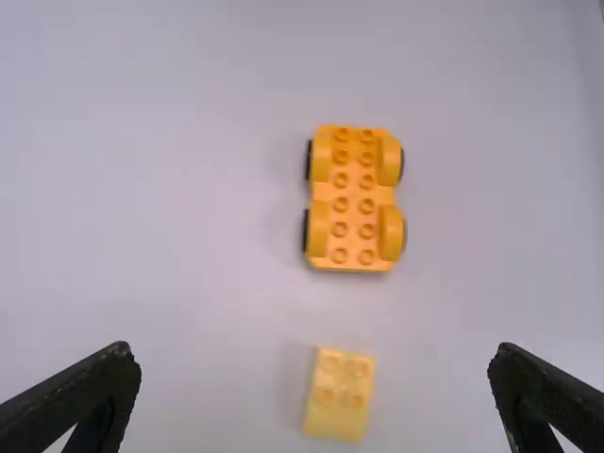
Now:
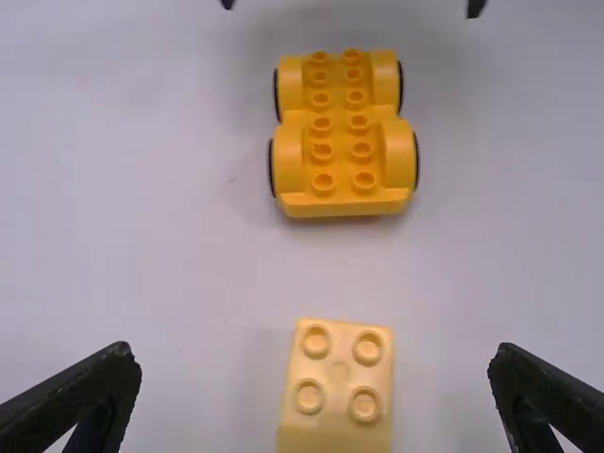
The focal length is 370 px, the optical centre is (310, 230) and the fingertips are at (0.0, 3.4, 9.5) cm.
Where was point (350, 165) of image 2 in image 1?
[359, 240]
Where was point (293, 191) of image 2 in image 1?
[319, 256]
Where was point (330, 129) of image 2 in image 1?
[347, 208]
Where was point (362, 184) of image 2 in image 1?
[365, 258]
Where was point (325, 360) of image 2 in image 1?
[335, 375]
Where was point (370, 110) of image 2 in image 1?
[376, 191]
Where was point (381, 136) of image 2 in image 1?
[383, 225]
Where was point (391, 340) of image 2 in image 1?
[373, 365]
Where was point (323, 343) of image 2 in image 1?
[335, 365]
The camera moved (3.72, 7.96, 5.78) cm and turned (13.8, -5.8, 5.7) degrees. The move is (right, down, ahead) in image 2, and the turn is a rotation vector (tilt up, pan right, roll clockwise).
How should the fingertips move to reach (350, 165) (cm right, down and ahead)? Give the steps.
Match in image 1: (359, 240)
Lens distortion: small
Corrected for the turn = (359, 240) rotated by (-13.8, 5.8, -5.7) degrees = (406, 325)
Shift in y = 325 − 165 = 160 px
Pixels from centre = 325 − 230 = 95 px
Depth = (focal length × move down − pixels from centre × move ahead) ÷ shift = (370 × 7.96 − 95 × 5.78) ÷ 160 = (2945.2 − 549.1) ÷ 160 = 2396.1 ÷ 160 = 15.0 cm
Right of the camera = (x − centre x) × depth ÷ focal length = (350 − 310) × 15.0 ÷ 370 = 1.6 cm
Down from the camera = (y − centre y) × depth ÷ focal length = (165 − 230) × 15.0 ÷ 370 = -2.6 cm
Offset = (right, down, depth) − fingertips = (1.6, -2.6, 15.0) − (0.0, 3.4, 9.5) = (1.6, -6.0, 5.5) cm
Between the fingers? no
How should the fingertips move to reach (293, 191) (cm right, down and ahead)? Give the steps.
Match in image 1: (319, 256)
Lens distortion: small
Corrected for the turn = (319, 256) rotated by (-13.8, 5.8, -5.7) degrees = (365, 346)
Shift in y = 346 − 191 = 155 px
Pixels from centre = 346 − 230 = 116 px
Depth = (focal length × move down − pixels from centre × move ahead) ÷ shift = (370 × 7.96 − 116 × 5.78) ÷ 155 = (2945.2 − 670.48) ÷ 155 = 2274.72 ÷ 155 = 14.7 cm
Right of the camera = (x − centre x) × depth ÷ focal length = (293 − 310) × 14.7 ÷ 370 = -0.7 cm
Down from the camera = (y − centre y) × depth ÷ focal length = (191 − 230) × 14.7 ÷ 370 = -1.5 cm
Offset = (right, down, depth) − fingertips = (-0.7, -1.5, 14.7) − (0.0, 3.4, 9.5) = (-0.7, -4.9, 5.2) cm
Between the fingers? no
